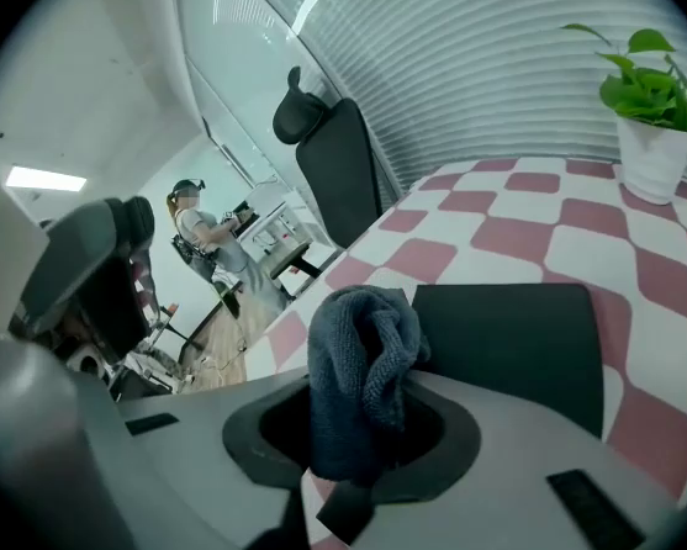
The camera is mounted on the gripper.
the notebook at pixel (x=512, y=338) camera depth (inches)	3.8
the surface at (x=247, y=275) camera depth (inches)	56.5
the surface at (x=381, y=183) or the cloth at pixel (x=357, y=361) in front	cloth at pixel (x=357, y=361)
